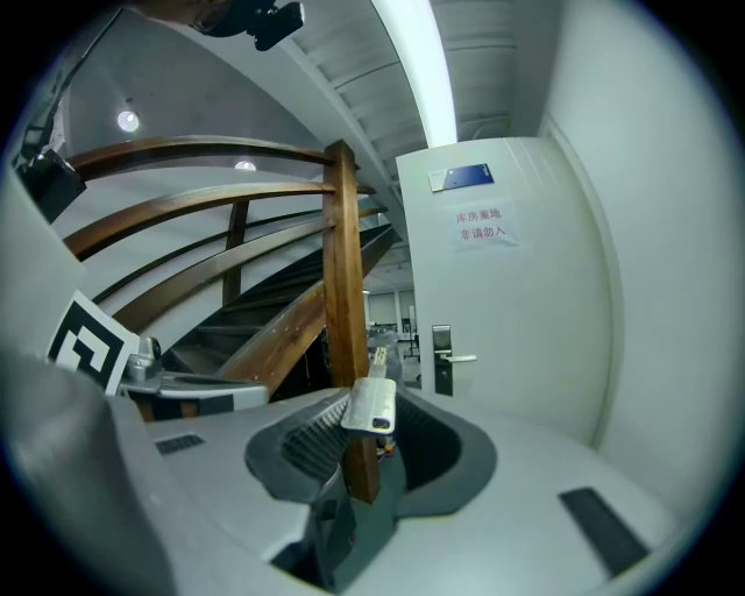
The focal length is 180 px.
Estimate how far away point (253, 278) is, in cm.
168.6
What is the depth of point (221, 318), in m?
1.17
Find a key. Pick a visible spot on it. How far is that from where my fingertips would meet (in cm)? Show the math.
Where the fingertips would meet: pixel (362, 381), depth ≈ 10.7 cm
Key: pixel (373, 405), depth ≈ 9.2 cm
Forward = object depth - fingertip depth = 9.2 - 10.7 = -1.5 cm
Right of the fingertips ≈ 0.7 cm
Down from the fingertips ≈ 0.8 cm
Total distance = √(forward² + right² + down²) = √((-1.5)² + 0.7² + 0.8²) = 1.8 cm
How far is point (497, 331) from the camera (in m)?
0.57
